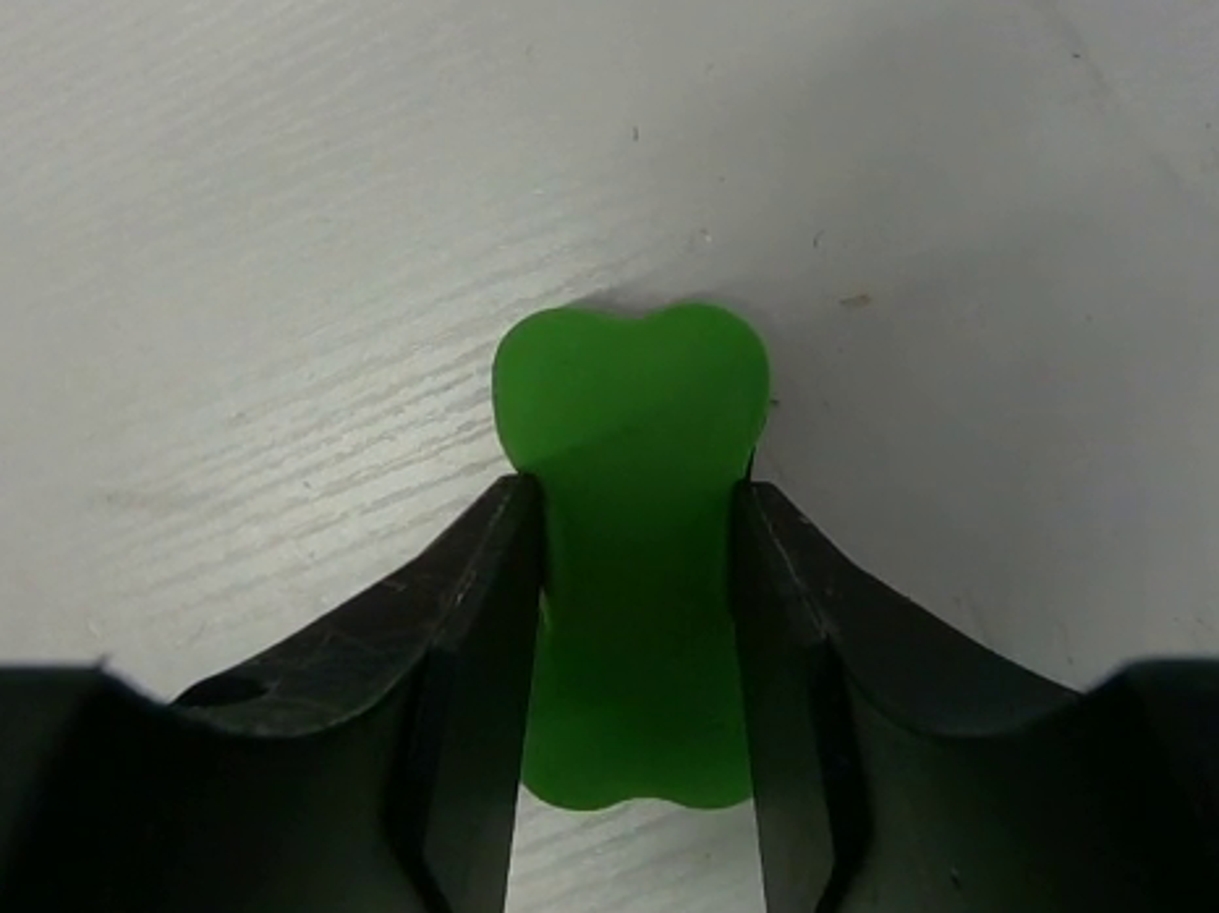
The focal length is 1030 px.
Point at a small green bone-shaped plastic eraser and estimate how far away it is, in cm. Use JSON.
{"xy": [634, 414], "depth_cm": 14.2}
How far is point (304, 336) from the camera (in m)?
0.163
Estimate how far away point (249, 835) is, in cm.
4.8
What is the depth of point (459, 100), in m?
0.159
